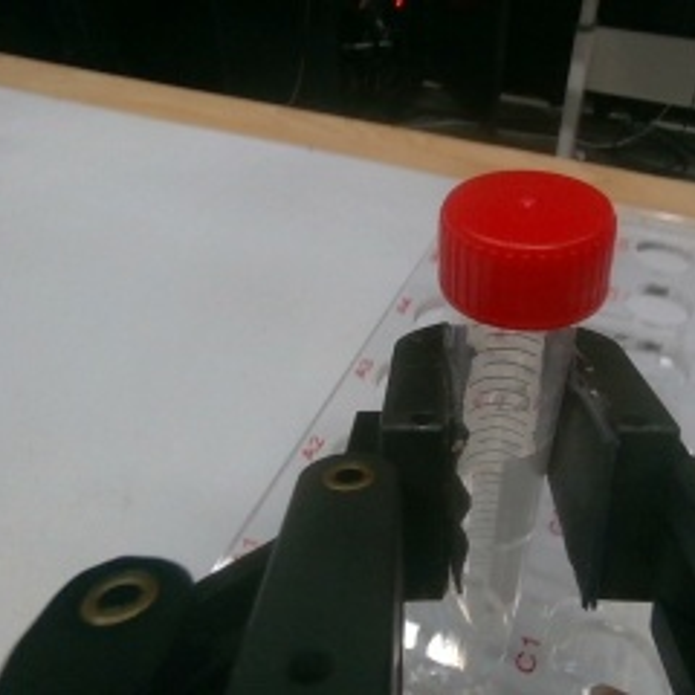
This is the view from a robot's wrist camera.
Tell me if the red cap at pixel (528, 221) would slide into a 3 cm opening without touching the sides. Yes
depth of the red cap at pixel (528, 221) 5.9 cm
